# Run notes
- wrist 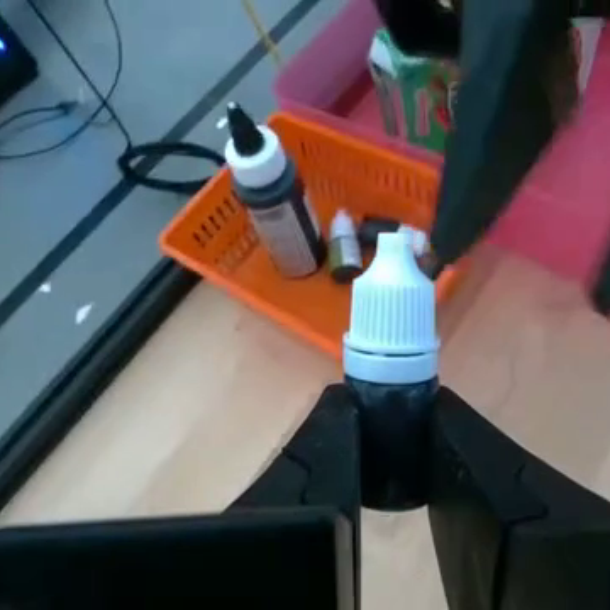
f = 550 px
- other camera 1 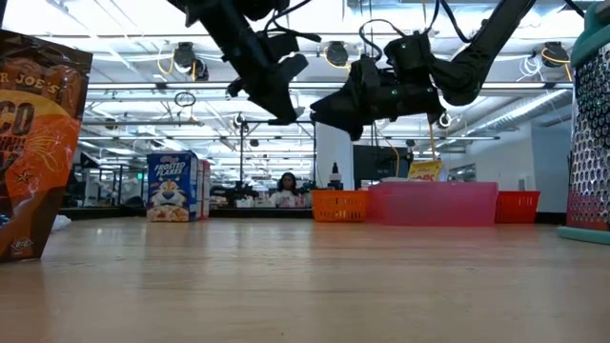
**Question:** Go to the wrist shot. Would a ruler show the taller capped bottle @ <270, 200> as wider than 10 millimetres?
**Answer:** yes

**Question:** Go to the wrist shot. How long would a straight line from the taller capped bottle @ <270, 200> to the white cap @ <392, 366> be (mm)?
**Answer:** Somewhere around 199 millimetres.

